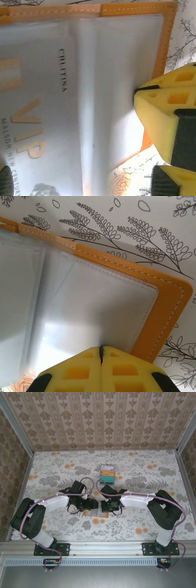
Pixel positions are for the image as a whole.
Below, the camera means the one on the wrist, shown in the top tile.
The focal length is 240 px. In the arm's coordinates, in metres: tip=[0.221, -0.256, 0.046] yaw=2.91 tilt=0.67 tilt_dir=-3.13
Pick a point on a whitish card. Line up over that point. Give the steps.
Whitish card: at (3, 109)
Going straight down, the gripper lands at: (53, 153)
Offset right in the picture ~ -0.021 m
Offset up in the picture ~ 0.029 m
Picture right, in the arm's axes = (cos(yaw), sin(yaw)) = (cos(2.91), sin(2.91)) = (-0.973, 0.230)
Picture up, in the arm's axes = (-sin(yaw), cos(yaw)) = (-0.230, -0.973)
Move = offset right * picture right + offset up * picture up = -0.021 * (-0.973, 0.230) + 0.029 * (-0.230, -0.973) = (0.014, -0.033) m
Goal = tip + move = (0.221, -0.256) + (0.014, -0.033) = (0.235, -0.289) m
Distance to move = sqrt(0.014**2 + (-0.033)**2) = 0.036 m
Lined up before moving (within 0.02 m)? 0.036 >= 0.02, so no
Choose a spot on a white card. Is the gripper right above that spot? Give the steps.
White card: at (12, 120)
Going straight down, the gripper lands at: (53, 153)
Offset right in the picture ~ -0.019 m
Offset up in the picture ~ 0.023 m
Picture right, in the arm's axes = (cos(yaw), sin(yaw)) = (cos(2.91), sin(2.91)) = (-0.973, 0.230)
Picture up, in the arm's axes = (-sin(yaw), cos(yaw)) = (-0.230, -0.973)
Move = offset right * picture right + offset up * picture up = -0.019 * (-0.973, 0.230) + 0.023 * (-0.230, -0.973) = (0.013, -0.027) m
Goal = tip + move = (0.221, -0.256) + (0.013, -0.027) = (0.234, -0.283) m
Distance to move = sqrt(0.013**2 + (-0.027)**2) = 0.030 m
Lined up (within 0.02 m)? 0.030 >= 0.02, so no
